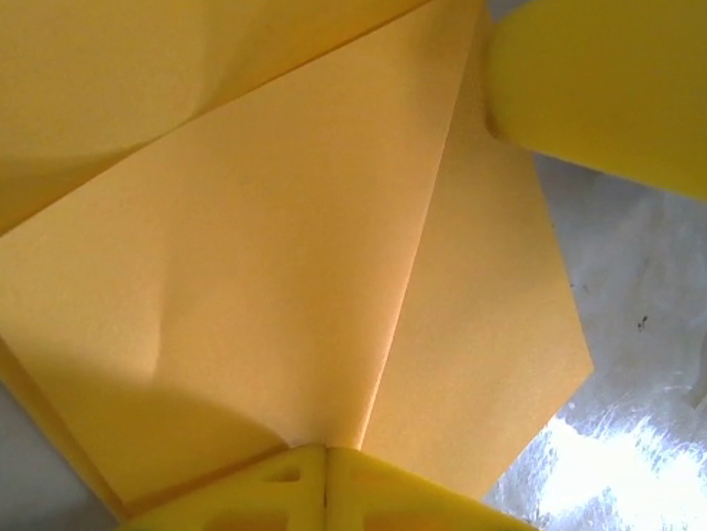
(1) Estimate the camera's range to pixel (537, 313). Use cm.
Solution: 12.6 cm
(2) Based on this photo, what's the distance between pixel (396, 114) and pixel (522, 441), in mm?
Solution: 81 mm
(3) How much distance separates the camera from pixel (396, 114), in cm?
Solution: 9.2 cm
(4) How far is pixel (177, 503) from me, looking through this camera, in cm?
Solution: 7.0 cm
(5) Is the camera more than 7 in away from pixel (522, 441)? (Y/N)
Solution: N
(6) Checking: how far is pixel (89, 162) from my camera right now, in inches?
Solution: 2.6 in
